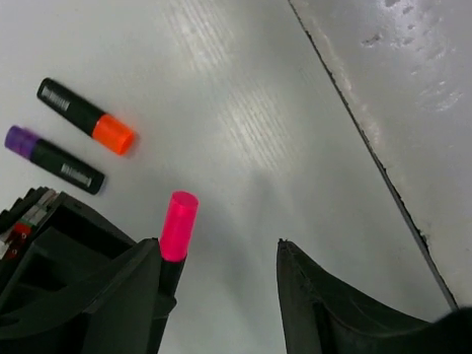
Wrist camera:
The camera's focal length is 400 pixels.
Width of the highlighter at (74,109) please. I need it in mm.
25 mm
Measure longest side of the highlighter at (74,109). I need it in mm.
106 mm
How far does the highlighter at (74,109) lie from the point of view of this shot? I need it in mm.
369 mm
